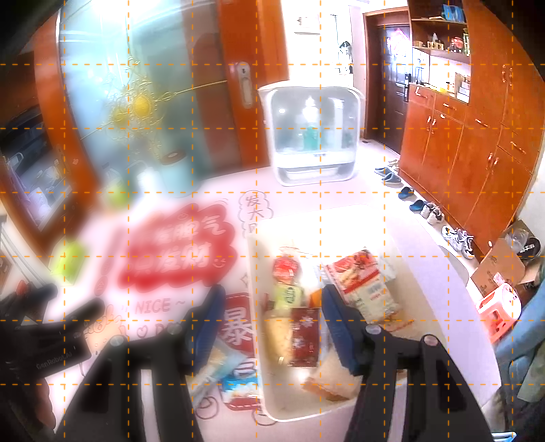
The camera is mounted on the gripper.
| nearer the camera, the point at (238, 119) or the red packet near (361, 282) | red packet near (361, 282) |
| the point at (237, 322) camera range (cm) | 31.8 |
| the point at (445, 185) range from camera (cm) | 127.6 |
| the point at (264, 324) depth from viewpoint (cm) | 26.6 |
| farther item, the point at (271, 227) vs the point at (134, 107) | point at (134, 107) |
